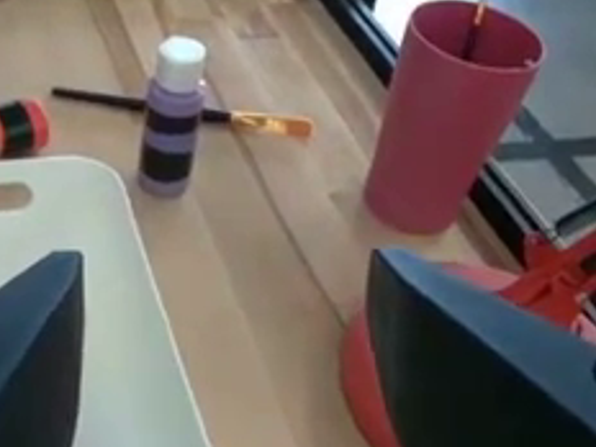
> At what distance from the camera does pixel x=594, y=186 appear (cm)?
213.5 centimeters
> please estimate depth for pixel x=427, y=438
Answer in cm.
9.8 centimeters
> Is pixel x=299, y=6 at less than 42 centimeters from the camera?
no
